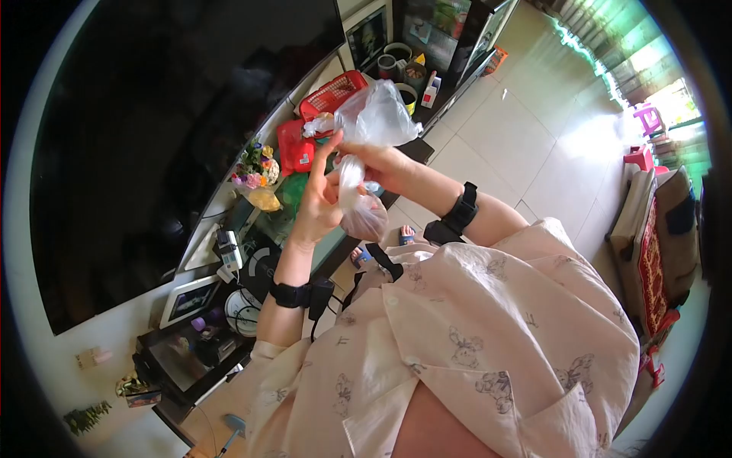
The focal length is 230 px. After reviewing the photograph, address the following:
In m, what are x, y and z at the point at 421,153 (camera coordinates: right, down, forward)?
(0.278, -0.336, 1.004)

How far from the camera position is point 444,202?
1.094 feet

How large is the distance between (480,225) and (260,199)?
765 millimetres

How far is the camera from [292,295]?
328 mm

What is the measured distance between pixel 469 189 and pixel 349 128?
0.704ft

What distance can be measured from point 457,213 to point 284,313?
0.983 ft

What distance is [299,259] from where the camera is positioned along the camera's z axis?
1.090 feet

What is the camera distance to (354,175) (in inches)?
13.06

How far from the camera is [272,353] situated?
297 millimetres

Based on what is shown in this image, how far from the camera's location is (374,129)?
333 millimetres

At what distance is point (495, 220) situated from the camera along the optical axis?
29.3 cm

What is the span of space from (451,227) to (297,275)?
0.245 m

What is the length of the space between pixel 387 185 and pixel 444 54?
895 mm

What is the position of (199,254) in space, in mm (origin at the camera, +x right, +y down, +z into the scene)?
(-779, 134, 937)

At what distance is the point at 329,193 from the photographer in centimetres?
34.3

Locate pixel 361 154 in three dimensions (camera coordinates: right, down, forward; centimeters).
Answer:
(0.2, -11.0, 34.6)

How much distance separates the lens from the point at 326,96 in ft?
2.719

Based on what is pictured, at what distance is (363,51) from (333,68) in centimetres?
20.0
